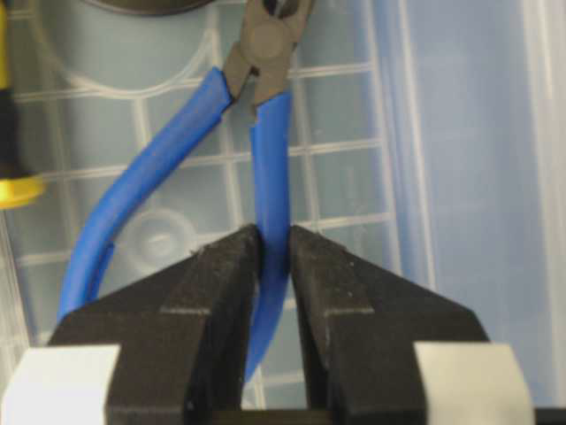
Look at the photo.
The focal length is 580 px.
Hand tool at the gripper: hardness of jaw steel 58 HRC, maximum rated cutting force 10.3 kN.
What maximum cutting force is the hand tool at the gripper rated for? Its maximum rated cutting force is 10.3 kN.
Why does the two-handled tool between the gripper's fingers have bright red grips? Its grips are actually blue, not red.
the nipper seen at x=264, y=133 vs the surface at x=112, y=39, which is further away surface at x=112, y=39
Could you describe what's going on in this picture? A gripper with dark fingers is positioned around one blue handle of a hand tool lying in a translucent plastic container. The container's floor has a raised grid pattern. A yellow and black object is partly visible at the left, and part of something dark shows at the top.
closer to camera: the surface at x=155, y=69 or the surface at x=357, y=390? surface at x=357, y=390
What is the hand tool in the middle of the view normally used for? Cutting wire or small parts
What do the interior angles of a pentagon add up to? The interior angles of a simple pentagon add up to 540 degrees.
